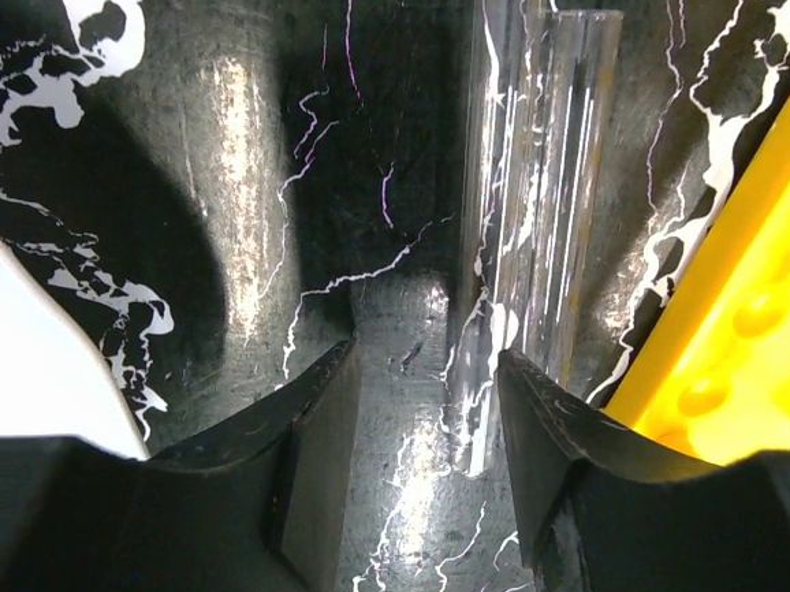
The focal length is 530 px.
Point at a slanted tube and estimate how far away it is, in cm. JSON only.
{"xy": [509, 36], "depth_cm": 12.2}
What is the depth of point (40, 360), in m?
0.100
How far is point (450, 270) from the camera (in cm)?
15.0
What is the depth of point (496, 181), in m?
0.139
